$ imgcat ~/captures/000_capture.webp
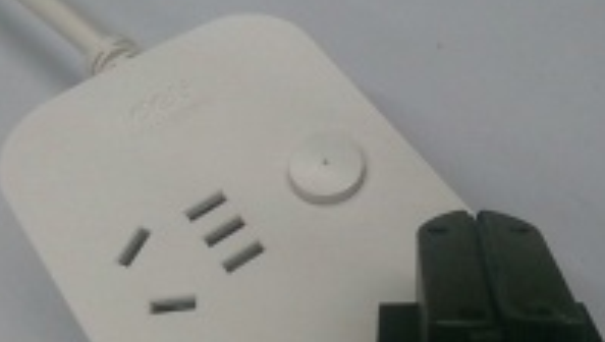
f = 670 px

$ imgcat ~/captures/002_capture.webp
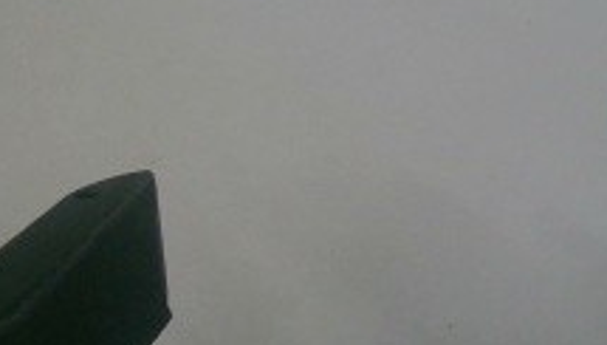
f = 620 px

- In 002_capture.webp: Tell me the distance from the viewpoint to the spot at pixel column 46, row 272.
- 0.068 m
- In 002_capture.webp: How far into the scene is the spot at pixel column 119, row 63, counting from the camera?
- 0.202 m
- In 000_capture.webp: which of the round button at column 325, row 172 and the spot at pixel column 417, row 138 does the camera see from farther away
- The spot at pixel column 417, row 138
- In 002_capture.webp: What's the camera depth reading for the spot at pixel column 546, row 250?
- 0.144 m
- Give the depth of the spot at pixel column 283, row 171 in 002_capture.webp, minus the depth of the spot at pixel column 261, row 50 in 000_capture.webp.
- 0.024 m
